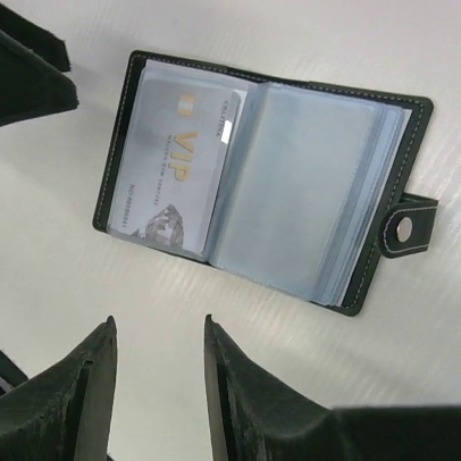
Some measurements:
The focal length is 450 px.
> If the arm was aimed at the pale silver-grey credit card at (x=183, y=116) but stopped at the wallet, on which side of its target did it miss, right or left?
right
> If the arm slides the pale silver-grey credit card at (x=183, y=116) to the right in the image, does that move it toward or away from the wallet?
toward
